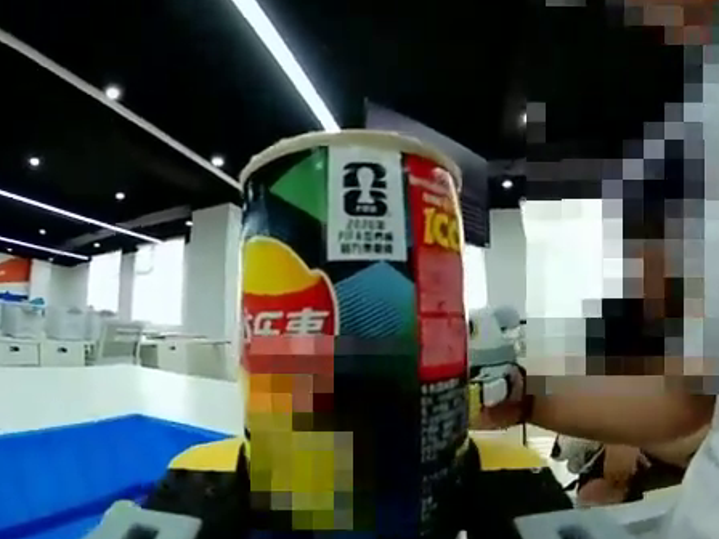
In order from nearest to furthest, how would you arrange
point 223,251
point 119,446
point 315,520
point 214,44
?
point 315,520, point 119,446, point 214,44, point 223,251

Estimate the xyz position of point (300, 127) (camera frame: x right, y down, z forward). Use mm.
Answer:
(-584, -1427, 3155)

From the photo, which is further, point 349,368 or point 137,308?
point 137,308

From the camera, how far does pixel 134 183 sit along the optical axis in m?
3.710

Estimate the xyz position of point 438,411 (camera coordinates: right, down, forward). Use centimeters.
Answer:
(1.8, 3.2, 7.1)

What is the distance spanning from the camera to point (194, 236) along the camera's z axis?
172.72 inches

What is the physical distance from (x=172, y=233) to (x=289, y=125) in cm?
329.5

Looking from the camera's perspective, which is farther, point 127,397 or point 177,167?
point 177,167

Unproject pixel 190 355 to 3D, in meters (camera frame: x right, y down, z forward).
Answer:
(-1.786, 0.893, 3.171)

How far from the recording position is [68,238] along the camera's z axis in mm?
4695

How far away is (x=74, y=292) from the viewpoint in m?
4.926

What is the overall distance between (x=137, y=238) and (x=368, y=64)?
196.08 inches

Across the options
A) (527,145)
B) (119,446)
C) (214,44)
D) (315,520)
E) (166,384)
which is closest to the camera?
(315,520)

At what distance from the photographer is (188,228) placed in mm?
5070

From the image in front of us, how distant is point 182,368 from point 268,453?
316.2cm

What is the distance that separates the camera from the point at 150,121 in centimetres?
257.7

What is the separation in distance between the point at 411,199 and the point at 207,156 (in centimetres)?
377.9

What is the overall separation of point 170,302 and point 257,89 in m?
3.791

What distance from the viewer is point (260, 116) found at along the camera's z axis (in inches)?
114.90

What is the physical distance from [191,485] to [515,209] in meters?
5.029

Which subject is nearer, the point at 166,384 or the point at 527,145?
the point at 166,384

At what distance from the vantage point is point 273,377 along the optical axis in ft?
0.233

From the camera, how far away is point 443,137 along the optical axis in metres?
1.069
